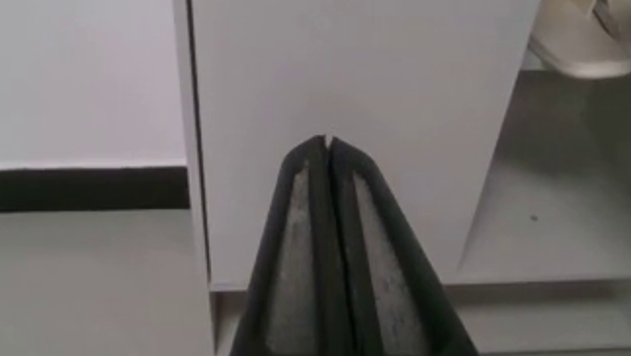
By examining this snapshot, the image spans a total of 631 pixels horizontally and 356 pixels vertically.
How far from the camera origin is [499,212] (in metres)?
0.655

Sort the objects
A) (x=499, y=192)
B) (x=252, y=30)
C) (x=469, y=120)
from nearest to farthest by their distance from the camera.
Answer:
(x=252, y=30)
(x=469, y=120)
(x=499, y=192)

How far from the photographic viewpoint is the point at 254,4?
38.2 centimetres

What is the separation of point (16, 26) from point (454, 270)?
1.611ft

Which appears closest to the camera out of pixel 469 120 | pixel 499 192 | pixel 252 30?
pixel 252 30

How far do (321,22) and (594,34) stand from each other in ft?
0.832

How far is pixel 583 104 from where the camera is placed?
0.772 metres

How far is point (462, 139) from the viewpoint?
0.478 metres

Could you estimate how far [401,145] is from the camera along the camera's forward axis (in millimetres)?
473

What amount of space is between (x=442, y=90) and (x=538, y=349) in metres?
0.365

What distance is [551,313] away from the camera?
706 mm

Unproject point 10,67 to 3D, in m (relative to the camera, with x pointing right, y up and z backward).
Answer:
(-0.324, 0.117, -0.660)

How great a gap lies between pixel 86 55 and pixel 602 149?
0.575 m

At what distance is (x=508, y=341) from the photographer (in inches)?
26.80

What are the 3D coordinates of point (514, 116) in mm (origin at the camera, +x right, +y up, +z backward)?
(231, 72, -766)

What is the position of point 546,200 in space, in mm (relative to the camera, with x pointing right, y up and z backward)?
(235, -23, -672)

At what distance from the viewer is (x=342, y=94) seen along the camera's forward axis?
43.4 cm

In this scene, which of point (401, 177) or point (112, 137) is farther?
point (112, 137)

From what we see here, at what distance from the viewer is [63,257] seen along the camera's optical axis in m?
0.730

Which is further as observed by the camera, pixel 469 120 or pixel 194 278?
pixel 194 278

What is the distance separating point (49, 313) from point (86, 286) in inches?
1.95

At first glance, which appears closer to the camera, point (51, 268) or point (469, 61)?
point (469, 61)

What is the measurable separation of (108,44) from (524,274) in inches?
18.53
